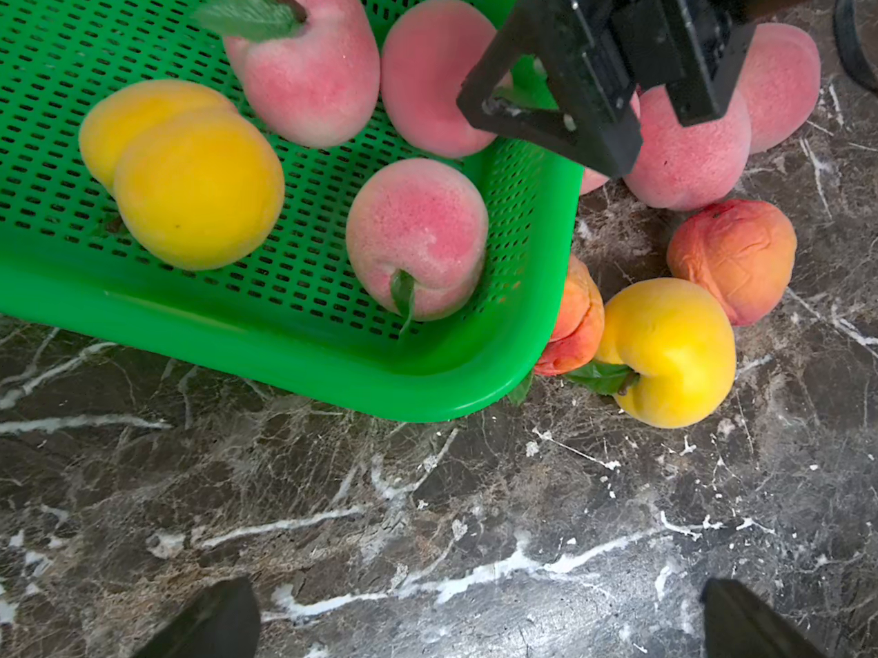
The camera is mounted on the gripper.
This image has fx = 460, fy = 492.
What distance along the pointing axis separates the jaws from the orange-red peach near (571, 319)? Roughly is fine. Still 16 cm.
How far left or right of the fingertips is the orange-red peach near (571, 319)? Roughly is fine. That's 5 cm right.
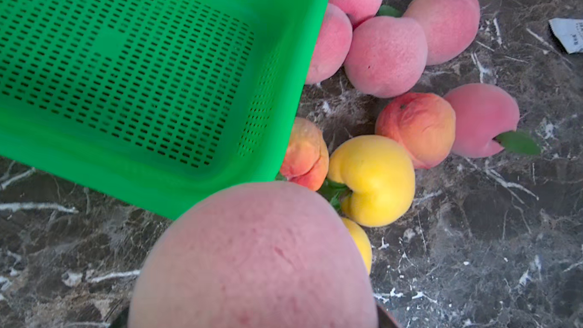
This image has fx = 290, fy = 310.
What distance along the pointing axis separates the jaws from the green basket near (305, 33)? Roughly is fine. Still 19 cm.
How far left or right of the fingertips is the green basket? Roughly is fine. That's 5 cm right.
